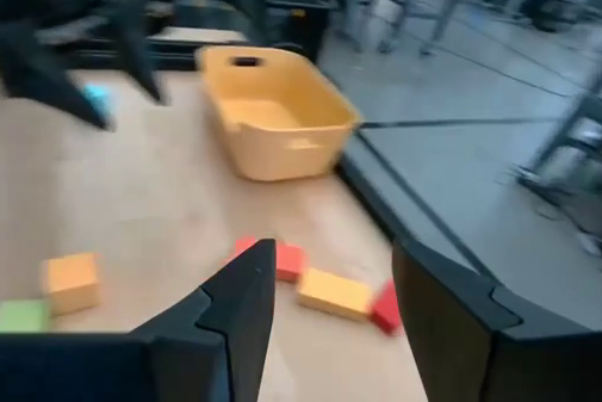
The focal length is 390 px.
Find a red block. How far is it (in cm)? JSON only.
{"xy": [384, 314], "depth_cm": 32.1}
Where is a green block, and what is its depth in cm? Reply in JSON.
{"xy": [22, 316], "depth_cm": 25.3}
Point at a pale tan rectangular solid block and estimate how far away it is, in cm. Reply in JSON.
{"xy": [72, 284], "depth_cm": 26.5}
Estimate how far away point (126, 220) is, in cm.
35.5
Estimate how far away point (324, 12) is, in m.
2.479
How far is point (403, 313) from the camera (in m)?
0.095
